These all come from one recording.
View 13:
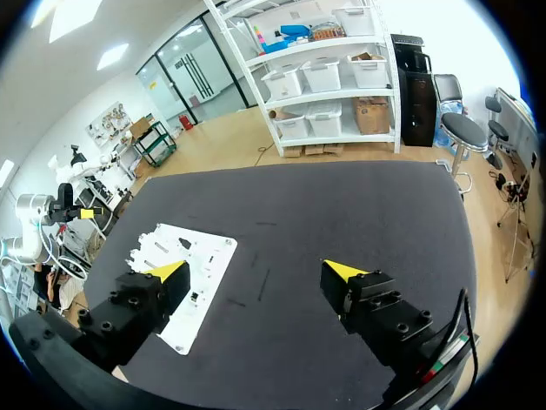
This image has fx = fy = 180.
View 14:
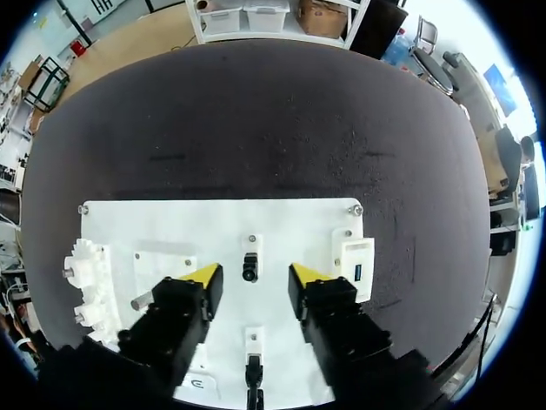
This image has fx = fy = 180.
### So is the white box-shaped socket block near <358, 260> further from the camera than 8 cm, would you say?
Yes.

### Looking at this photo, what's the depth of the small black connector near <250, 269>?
9.1 cm.

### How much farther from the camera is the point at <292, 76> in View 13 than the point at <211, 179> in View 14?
93.1 cm.

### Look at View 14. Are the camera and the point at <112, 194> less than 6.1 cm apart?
No.

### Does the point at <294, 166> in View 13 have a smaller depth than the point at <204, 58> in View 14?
No.

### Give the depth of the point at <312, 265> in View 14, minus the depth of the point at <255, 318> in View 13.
-11.0 cm.

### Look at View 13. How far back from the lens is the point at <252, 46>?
176.3 cm.

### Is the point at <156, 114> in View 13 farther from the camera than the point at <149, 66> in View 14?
Yes.

